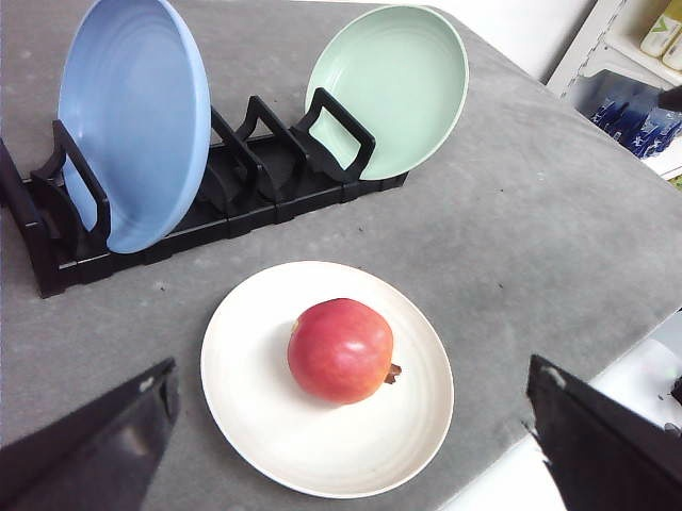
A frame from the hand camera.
Input: Before the grasp: does the fruit @ 339,349 fit within a 200 mm grip aperture? Reply YES or NO.
Output: YES
Input: At what distance from the camera does the plate @ 246,427 appear? Reply in plain English.
Output: Its depth is about 349 mm.
Input: please estimate depth for the fruit @ 339,349
Reply in plain English.
Output: Looks like 343 mm.
Input: How far do you reckon the plate @ 246,427 is from the fruit @ 339,349? Reply in plain English.
Output: That's roughly 88 mm.
